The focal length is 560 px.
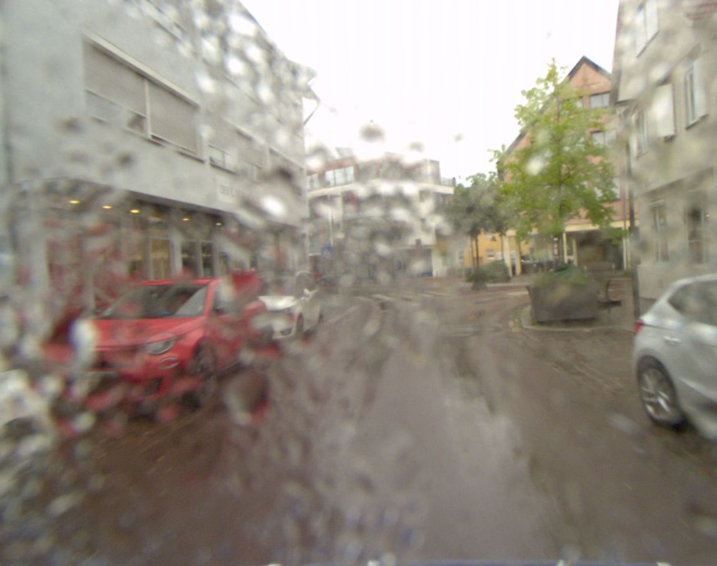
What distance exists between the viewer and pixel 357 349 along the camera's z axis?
1204 cm

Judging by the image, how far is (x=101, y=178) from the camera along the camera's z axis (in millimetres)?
10251

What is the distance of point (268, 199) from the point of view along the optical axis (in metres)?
19.3

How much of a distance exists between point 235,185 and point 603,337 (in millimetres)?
10655

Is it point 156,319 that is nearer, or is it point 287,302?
point 156,319

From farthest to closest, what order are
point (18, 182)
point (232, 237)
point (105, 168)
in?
point (232, 237) > point (105, 168) > point (18, 182)

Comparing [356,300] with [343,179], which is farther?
[343,179]

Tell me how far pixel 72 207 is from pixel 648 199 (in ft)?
54.3

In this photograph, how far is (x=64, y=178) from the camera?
955 centimetres

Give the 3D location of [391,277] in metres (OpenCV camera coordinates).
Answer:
(3.05, -0.54, 53.00)

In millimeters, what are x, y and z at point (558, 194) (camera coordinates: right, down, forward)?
(5030, -2240, 14042)

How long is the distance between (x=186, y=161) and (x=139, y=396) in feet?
28.7

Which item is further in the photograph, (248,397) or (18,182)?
(18,182)

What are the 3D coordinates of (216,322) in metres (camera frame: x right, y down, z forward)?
(-1.80, 0.51, 7.22)

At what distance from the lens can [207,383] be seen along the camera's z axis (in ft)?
22.0

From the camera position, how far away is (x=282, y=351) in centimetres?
1199

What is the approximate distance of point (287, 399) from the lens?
25.0 ft

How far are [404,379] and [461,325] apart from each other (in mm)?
7588

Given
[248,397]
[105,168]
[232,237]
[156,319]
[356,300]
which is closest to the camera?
[248,397]

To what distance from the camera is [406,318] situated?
60.5ft

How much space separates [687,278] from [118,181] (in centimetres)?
1401

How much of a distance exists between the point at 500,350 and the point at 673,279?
26.2ft

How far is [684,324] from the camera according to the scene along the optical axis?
4.77m
